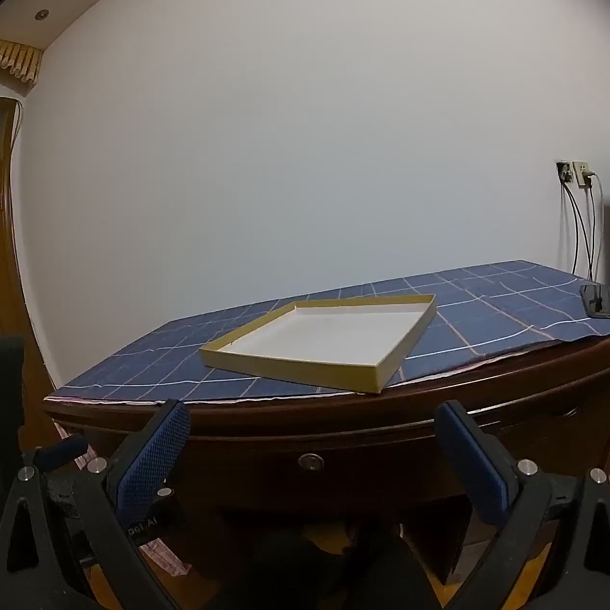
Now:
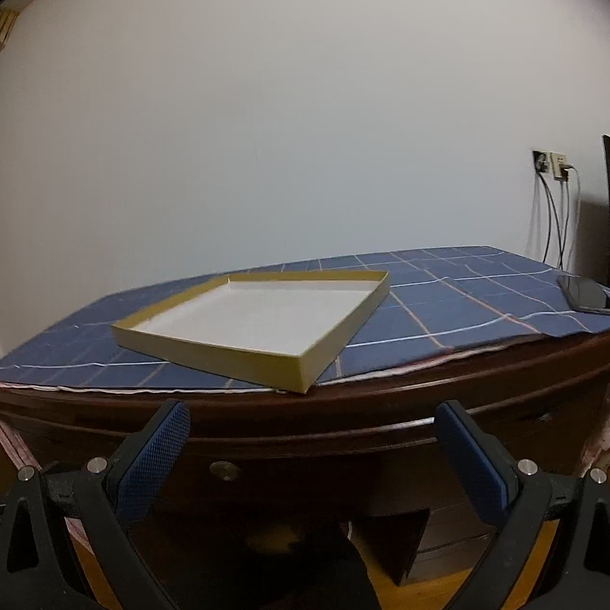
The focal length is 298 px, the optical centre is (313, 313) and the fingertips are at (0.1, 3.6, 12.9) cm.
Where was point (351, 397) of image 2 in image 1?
[413, 394]
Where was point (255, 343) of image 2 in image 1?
[336, 358]
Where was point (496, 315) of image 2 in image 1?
[522, 327]
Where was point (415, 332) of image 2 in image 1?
[458, 345]
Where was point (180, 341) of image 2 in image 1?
[270, 358]
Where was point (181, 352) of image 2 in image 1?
[271, 367]
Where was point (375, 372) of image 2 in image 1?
[429, 376]
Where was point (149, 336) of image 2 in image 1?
[238, 356]
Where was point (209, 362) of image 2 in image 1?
[298, 375]
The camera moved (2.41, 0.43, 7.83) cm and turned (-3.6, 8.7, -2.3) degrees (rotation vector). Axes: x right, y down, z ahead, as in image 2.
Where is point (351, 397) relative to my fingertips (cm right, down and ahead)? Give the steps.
Same point in image 1: (413, 394)
Lens distortion: too large to triangulate
Depth by eye ≈ 21.2 cm
Right of the camera ≈ 2.8 cm
Down from the camera ≈ 6.2 cm
Offset = (right, down, depth) − fingertips = (2.8, 6.2, 21.2) − (0.1, 3.6, 12.9) = (2.7, 2.6, 8.3) cm
Would closing now pinch that exact spot? no
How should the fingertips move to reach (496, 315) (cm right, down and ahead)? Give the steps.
Same point in image 1: (522, 327)
Lens distortion: too large to triangulate
Depth by eye ≈ 28.2 cm
Right of the camera ≈ 20.1 cm
Down from the camera ≈ 0.3 cm
Offset = (right, down, depth) − fingertips = (20.1, 0.3, 28.2) − (0.1, 3.6, 12.9) = (20.0, -3.3, 15.3) cm
Would closing now pinch that exact spot? no
